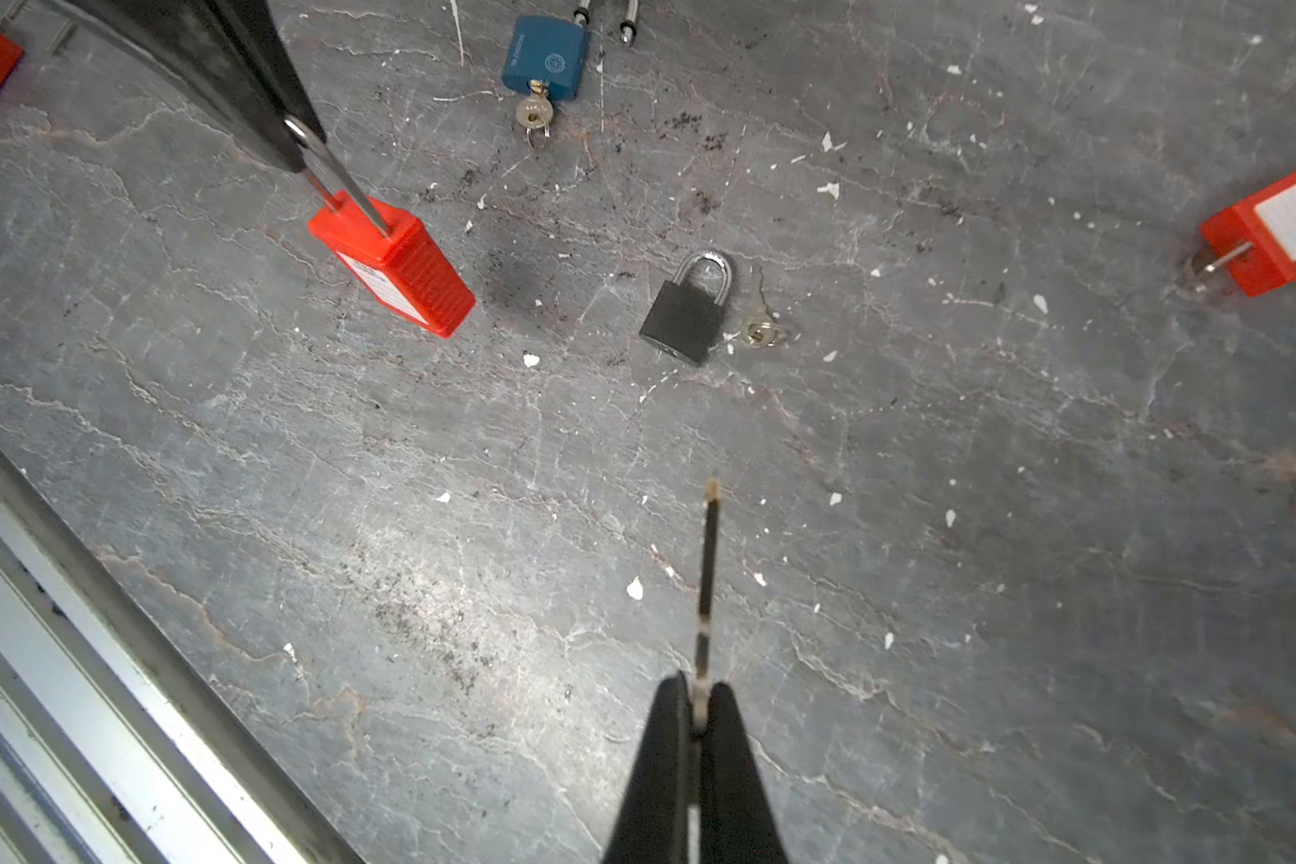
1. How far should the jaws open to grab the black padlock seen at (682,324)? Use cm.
3.2
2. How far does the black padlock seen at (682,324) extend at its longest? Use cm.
5.5
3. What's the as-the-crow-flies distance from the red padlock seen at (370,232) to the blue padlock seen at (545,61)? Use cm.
15.0
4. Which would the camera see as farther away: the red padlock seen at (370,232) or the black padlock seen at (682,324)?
black padlock
